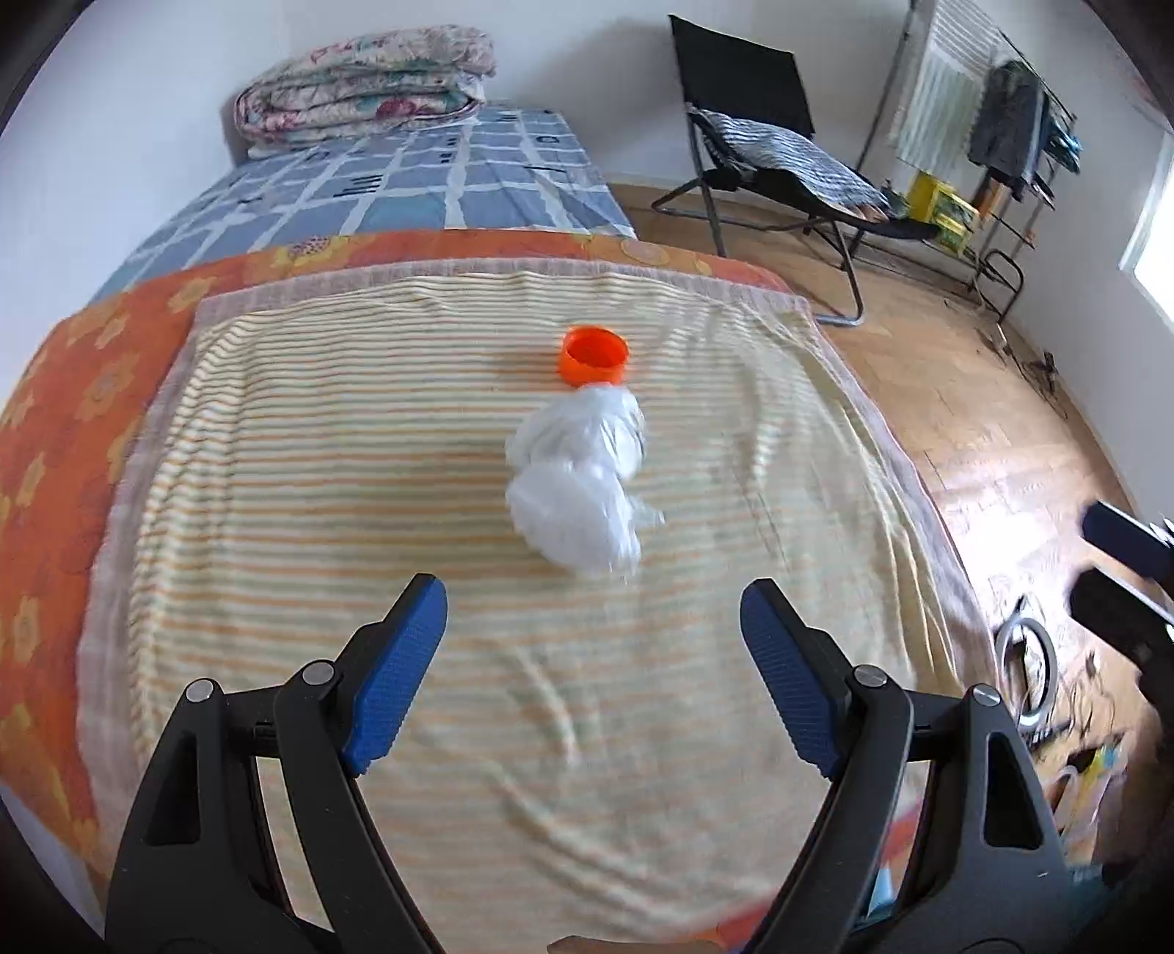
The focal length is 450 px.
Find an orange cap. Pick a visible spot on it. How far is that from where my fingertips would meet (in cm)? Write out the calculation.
Where the fingertips would meet: at (588, 581), depth ≈ 13.1 cm
Orange cap: at (594, 357), depth ≈ 31.6 cm
Ahead = object depth - fingertip depth = 31.6 - 13.1 = 18.5 cm
Right of the fingertips ≈ 0.4 cm
Down from the fingertips ≈ -11.0 cm
Distance = √(ahead² + right² + down²) = √(18.5² + 0.4² + (-11.0)²) = 21.5 cm
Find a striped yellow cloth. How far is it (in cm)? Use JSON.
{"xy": [293, 514], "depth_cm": 21.2}
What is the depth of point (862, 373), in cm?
98.4
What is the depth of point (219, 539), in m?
0.191
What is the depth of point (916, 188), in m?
1.263
